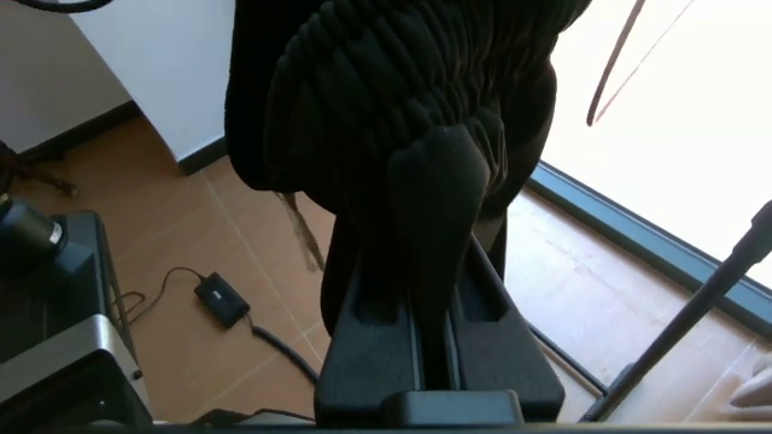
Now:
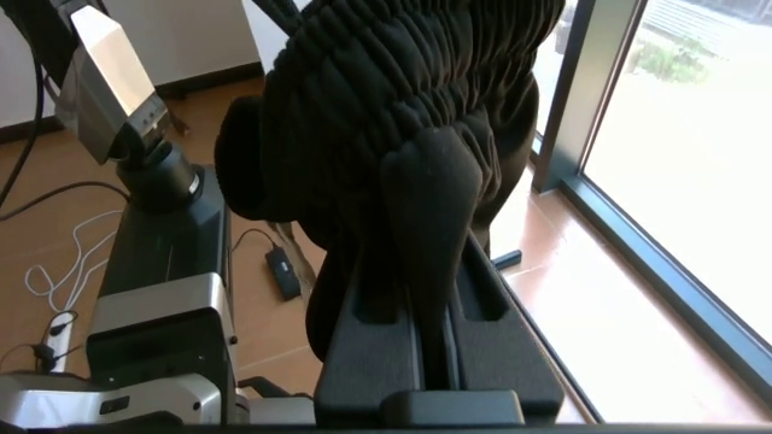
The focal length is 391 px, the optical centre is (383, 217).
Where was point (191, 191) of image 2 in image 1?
[53, 241]
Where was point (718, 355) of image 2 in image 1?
[621, 245]
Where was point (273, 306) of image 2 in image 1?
[215, 336]
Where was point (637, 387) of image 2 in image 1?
[565, 295]
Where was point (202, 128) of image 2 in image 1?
[90, 183]
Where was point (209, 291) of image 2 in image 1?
[95, 334]
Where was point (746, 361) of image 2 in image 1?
[641, 242]
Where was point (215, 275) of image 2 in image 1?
[99, 316]
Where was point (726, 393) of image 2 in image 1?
[634, 275]
